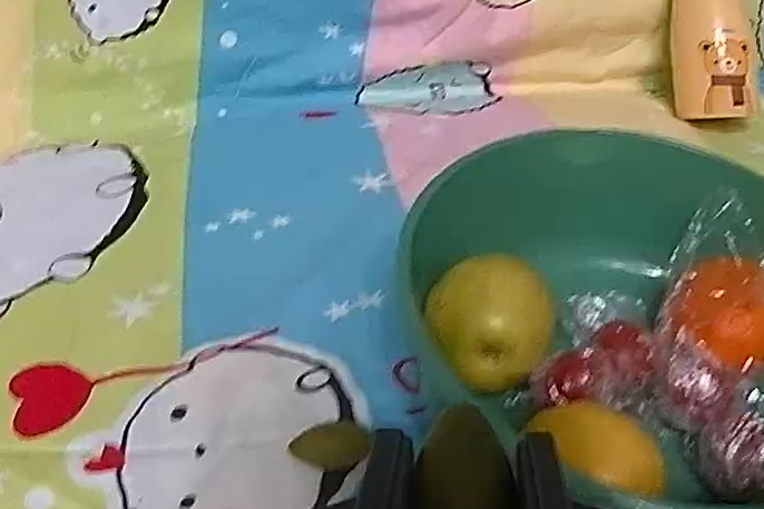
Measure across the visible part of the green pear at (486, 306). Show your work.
True span ≈ 5.4 cm
Endpoints: (459, 262), (529, 377)
Span in pixels = √((529 − 459)² + (377 − 262)²) = 135 px
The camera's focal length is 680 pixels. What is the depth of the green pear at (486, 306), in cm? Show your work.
Depth = focal length × true span ÷ span in pixels = 680 × 5.4 ÷ 135 = 27.2 cm
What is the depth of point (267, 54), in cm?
45.2
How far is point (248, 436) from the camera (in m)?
0.26
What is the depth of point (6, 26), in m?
0.36
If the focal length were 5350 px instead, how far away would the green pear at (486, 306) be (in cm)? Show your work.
Depth = focal length × true span ÷ span in pixels = 5350 × 5.4 ÷ 135 = 214.0 cm
